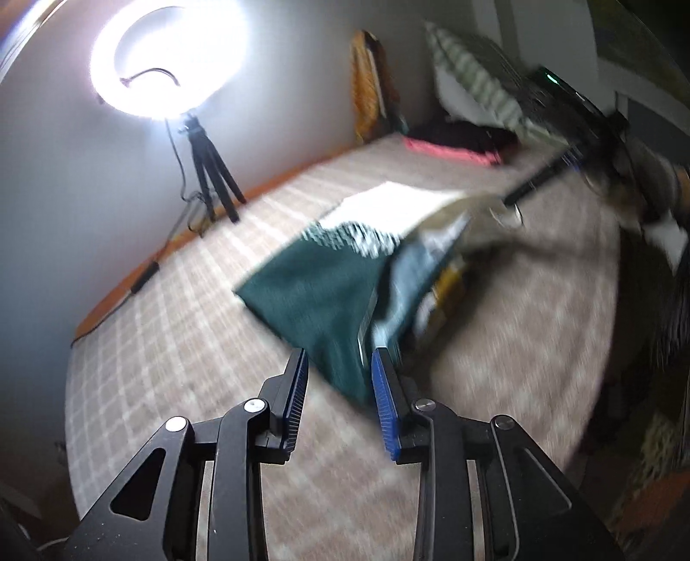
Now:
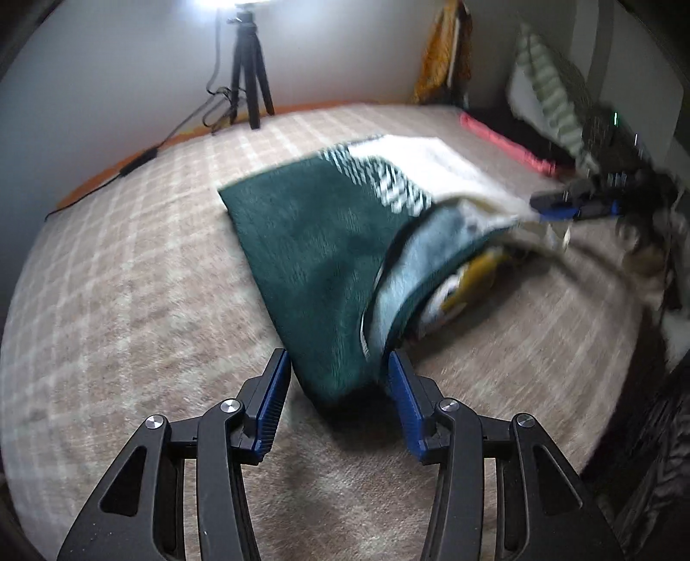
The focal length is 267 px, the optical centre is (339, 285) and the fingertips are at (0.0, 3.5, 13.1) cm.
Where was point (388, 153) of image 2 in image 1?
[352, 215]
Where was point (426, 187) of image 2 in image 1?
[391, 230]
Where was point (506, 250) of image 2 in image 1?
[466, 257]
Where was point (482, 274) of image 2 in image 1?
[451, 289]
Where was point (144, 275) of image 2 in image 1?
[199, 375]
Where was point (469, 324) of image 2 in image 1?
[455, 327]
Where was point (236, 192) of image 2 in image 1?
[248, 288]
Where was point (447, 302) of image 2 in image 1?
[431, 316]
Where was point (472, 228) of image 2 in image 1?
[433, 250]
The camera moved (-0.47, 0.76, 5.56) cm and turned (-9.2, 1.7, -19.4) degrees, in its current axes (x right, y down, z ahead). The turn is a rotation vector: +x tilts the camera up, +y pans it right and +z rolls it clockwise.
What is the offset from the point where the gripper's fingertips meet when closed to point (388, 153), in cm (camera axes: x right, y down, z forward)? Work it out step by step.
In image 1: (352, 215)
Lens distortion: too large to triangulate
Estimated depth ≈ 20.8 cm
Right of the camera ≈ 4.2 cm
Down from the camera ≈ -11.4 cm
From the fingertips = (right, down, depth) - fingertips = (4.2, -11.4, 20.8) - (0.0, 3.5, 13.1) = (4.2, -14.9, 7.7) cm
Would closing now pinch that exact spot? no
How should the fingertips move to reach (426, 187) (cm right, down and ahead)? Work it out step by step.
In image 1: (391, 230)
Lens distortion: too large to triangulate
Estimated depth ≈ 18.2 cm
Right of the camera ≈ 6.5 cm
Down from the camera ≈ -7.3 cm
From the fingertips = (right, down, depth) - fingertips = (6.5, -7.3, 18.2) - (0.0, 3.5, 13.1) = (6.5, -10.8, 5.1) cm
Would closing now pinch that exact spot? no
